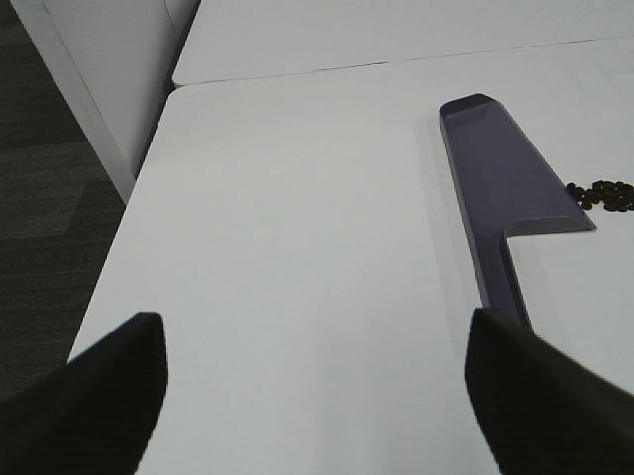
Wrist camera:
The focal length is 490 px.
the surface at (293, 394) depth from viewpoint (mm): 374
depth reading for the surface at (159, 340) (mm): 115
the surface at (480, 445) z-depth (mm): 335
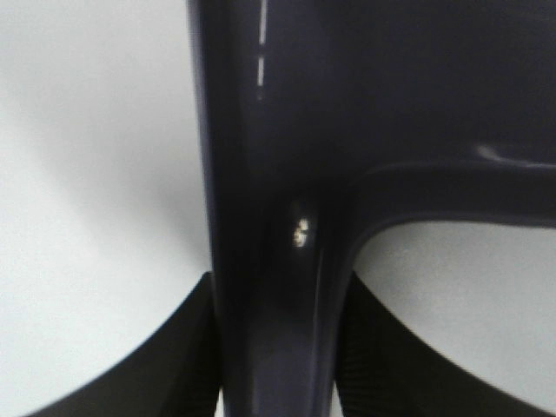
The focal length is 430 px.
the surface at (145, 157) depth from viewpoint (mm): 129
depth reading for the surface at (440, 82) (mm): 94
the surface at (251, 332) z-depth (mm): 127
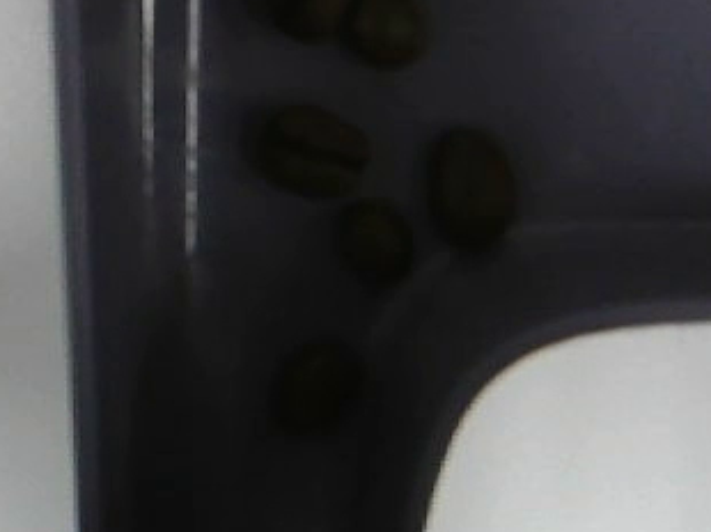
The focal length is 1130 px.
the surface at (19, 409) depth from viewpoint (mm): 172
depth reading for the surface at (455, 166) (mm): 141
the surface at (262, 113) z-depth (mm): 137
